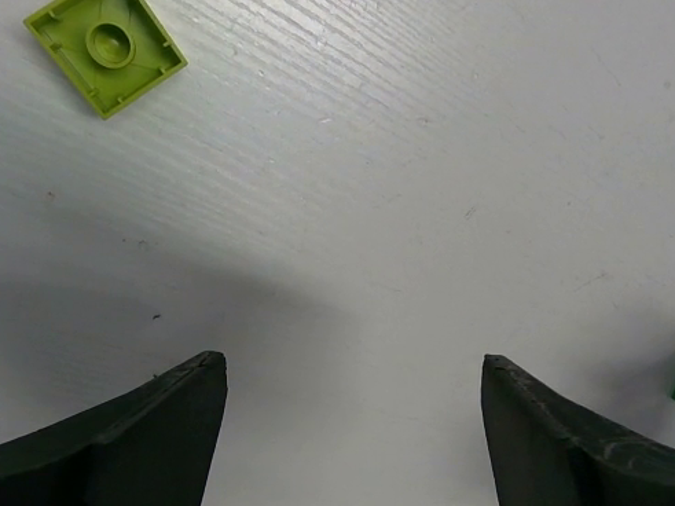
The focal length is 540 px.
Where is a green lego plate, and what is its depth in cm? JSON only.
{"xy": [101, 32], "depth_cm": 16.2}
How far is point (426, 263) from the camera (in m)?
0.255
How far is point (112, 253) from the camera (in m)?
0.202
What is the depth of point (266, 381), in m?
0.247
